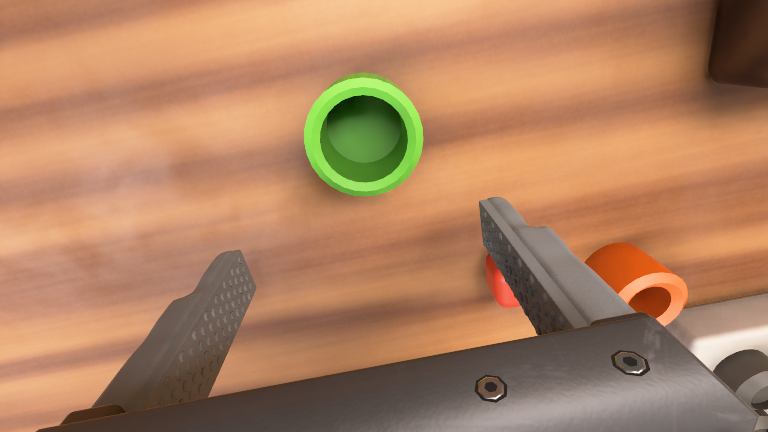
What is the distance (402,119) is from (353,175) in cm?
3.1

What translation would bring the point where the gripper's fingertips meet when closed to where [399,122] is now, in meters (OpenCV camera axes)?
(0.016, -0.055, 0.016)

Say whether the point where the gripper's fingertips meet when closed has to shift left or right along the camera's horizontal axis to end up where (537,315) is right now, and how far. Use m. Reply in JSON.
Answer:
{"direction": "right", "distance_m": 0.050}

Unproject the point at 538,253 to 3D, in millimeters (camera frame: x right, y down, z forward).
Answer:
(44, 11, 105)

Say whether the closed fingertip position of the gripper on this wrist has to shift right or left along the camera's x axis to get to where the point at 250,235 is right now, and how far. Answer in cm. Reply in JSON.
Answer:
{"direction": "left", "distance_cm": 6.0}

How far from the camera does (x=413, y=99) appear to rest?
6.55 inches

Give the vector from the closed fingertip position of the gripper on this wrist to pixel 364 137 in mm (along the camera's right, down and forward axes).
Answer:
(-1, -48, 18)

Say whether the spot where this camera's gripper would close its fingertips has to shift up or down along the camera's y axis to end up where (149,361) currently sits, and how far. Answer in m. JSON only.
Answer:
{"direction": "down", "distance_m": 0.026}

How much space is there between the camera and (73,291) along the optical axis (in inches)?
7.84

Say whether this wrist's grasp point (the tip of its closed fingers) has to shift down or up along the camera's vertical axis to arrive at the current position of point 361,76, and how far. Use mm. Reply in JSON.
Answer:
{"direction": "up", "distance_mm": 65}

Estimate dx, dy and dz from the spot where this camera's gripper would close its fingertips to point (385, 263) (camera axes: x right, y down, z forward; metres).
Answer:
(0.009, 0.014, 0.049)

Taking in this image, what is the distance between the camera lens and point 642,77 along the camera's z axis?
0.167m

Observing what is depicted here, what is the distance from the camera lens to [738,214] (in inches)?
7.85

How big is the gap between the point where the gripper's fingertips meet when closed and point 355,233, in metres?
0.041

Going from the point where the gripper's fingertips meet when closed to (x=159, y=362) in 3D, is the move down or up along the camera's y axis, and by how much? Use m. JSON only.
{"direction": "down", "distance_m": 0.026}

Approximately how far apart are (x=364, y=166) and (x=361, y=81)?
0.148 ft

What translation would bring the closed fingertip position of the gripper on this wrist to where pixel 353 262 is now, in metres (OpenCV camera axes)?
(-0.008, 0.013, 0.048)

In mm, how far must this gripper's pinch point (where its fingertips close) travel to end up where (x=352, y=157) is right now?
46

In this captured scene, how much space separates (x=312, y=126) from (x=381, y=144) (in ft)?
0.141

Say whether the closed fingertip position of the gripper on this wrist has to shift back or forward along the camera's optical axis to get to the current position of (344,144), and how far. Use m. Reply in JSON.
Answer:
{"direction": "forward", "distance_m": 0.019}
